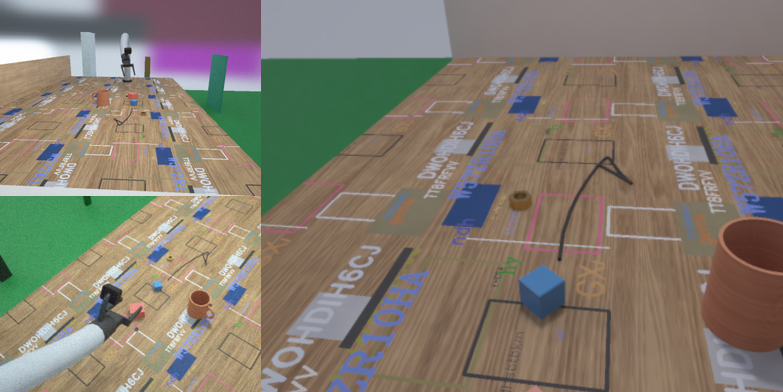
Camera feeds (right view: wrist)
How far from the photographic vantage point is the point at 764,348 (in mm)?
330

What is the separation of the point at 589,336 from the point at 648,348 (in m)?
0.050

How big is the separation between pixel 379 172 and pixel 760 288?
53.0 centimetres

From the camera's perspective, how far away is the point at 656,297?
391 mm

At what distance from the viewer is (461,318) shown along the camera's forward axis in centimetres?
38.6

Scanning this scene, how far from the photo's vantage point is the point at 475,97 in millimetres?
914

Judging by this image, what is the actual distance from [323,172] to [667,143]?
0.539 meters

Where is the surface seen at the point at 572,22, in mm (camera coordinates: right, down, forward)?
(133, -453, 1108)

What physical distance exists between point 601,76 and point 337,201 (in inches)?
26.10

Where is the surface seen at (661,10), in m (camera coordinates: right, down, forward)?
(0.348, -0.464, 1.051)

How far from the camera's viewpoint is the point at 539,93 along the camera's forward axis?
91.3 centimetres

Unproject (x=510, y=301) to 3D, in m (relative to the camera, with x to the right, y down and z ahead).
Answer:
(-0.011, 0.101, 0.400)

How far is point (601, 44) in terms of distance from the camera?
1123 millimetres

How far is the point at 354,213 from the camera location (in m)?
0.550

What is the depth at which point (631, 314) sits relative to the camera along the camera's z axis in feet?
1.235

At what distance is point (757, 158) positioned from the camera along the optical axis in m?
0.608
